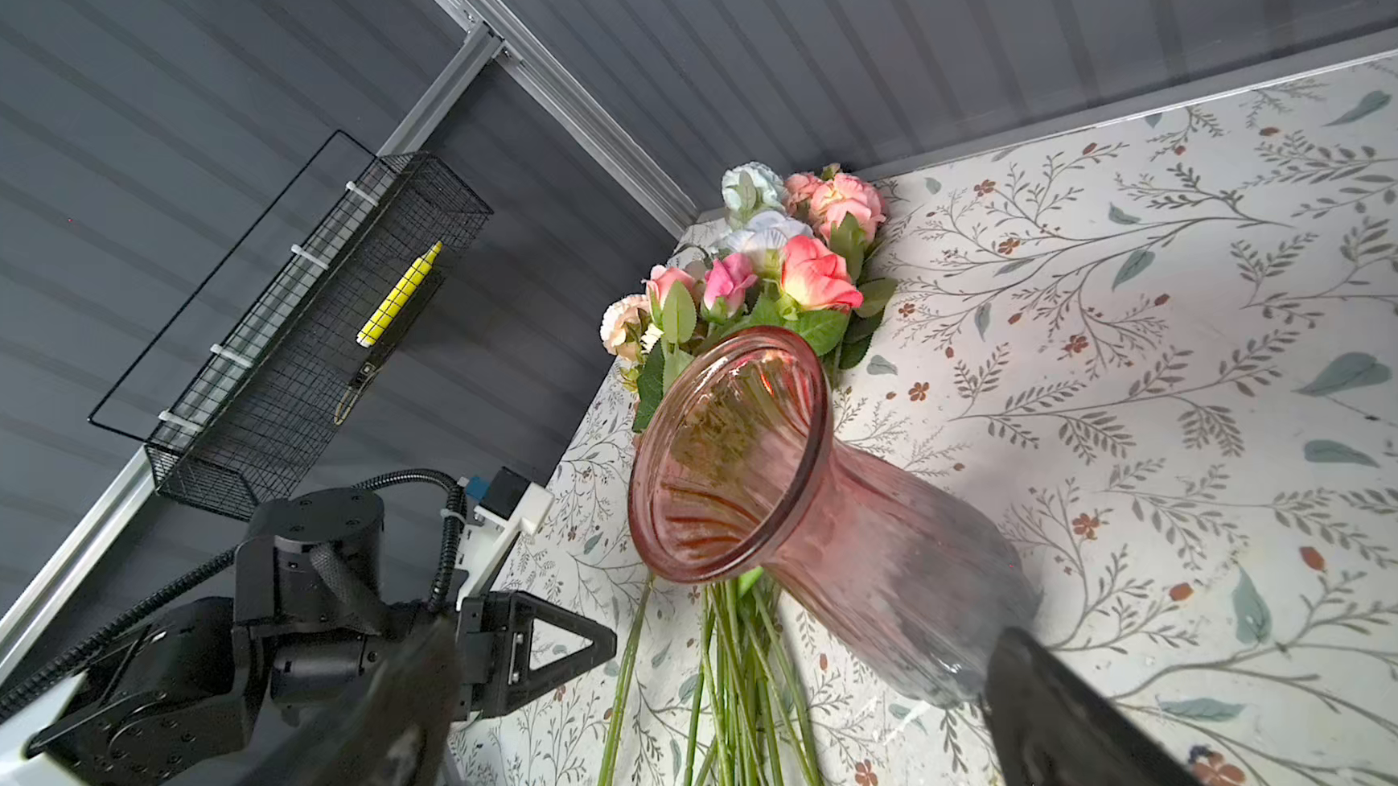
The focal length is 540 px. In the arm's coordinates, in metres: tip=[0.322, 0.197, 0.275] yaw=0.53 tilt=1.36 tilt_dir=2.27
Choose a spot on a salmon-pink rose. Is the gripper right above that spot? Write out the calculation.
Salmon-pink rose: at (816, 282)
Going straight down, the gripper lands: below the image
Gap right in the image ≈ -0.037 m
Gap up in the image ≈ 0.329 m
Image right, in the arm's axes = (cos(yaw), sin(yaw)) = (cos(0.53), sin(0.53)) = (0.863, 0.506)
Image up, in the arm's axes = (-sin(yaw), cos(yaw)) = (-0.506, 0.863)
Move = gap right × image right + gap up × image up = -0.037 × (0.863, 0.506) + 0.329 × (-0.506, 0.863) = (-0.198, 0.265) m
Target = tip + move = (0.322, 0.197) + (-0.198, 0.265) = (0.124, 0.462) m
Distance to move = √((-0.198)² + 0.265²) = 0.331 m
Lined up (within 0.02 m)? 0.331 ≥ 0.02, so no
